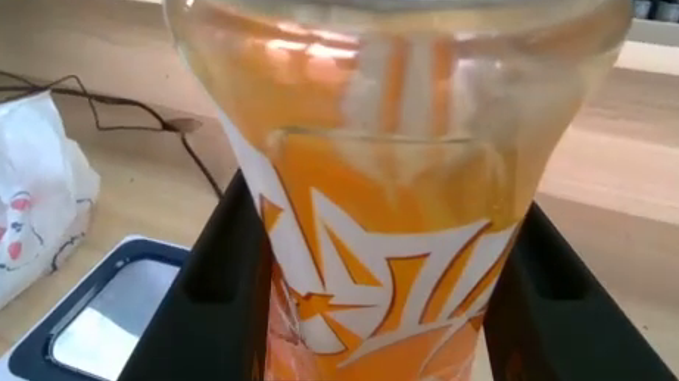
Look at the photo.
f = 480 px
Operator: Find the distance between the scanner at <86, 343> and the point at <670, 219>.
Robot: 45.2 cm
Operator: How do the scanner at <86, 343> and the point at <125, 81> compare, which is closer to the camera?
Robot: the scanner at <86, 343>
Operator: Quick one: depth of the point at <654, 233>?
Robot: 40.4 cm
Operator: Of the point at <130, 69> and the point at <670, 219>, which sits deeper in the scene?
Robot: the point at <130, 69>
